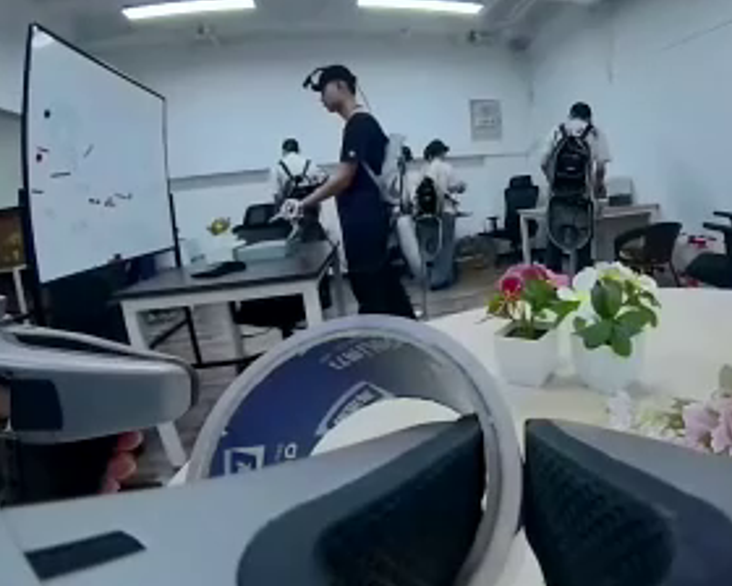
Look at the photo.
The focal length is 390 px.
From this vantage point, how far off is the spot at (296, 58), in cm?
It's roughly 456 cm from the lens.

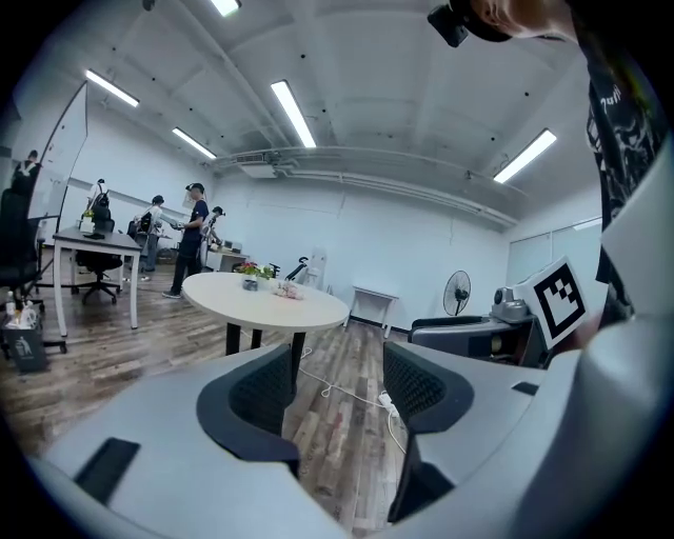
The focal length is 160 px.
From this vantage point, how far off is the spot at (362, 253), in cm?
It's roughly 341 cm from the lens.

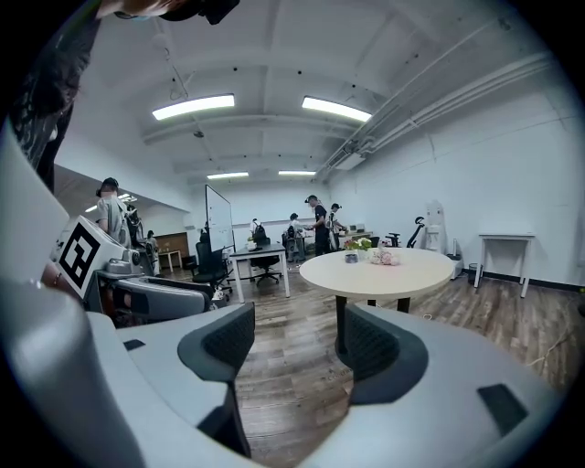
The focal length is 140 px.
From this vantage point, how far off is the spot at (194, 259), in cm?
It's roughly 489 cm from the lens.

